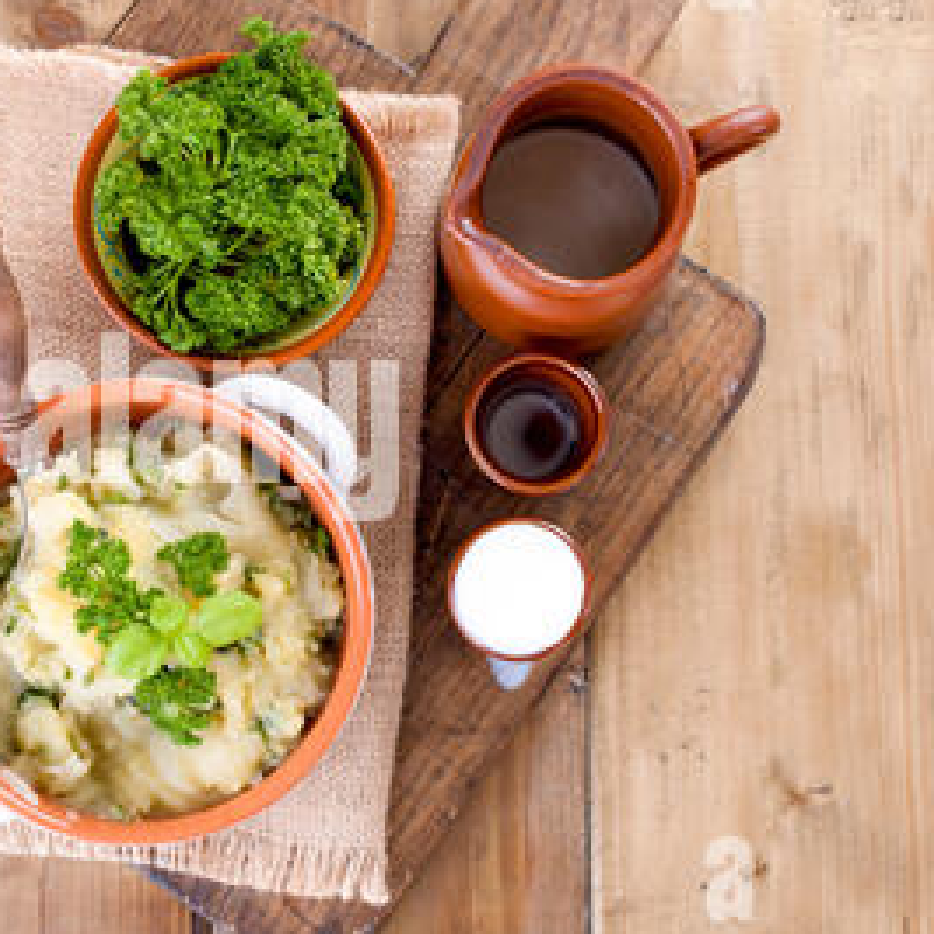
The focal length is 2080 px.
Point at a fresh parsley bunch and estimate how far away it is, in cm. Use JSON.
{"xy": [236, 197], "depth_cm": 81.8}
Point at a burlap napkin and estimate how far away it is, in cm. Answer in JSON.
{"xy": [71, 330], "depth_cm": 92.0}
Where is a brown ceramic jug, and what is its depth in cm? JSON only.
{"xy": [662, 208], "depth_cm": 84.5}
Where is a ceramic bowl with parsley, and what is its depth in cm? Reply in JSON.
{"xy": [141, 617], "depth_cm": 79.6}
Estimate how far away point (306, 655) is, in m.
0.84
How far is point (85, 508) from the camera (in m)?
0.83
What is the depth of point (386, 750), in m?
0.91
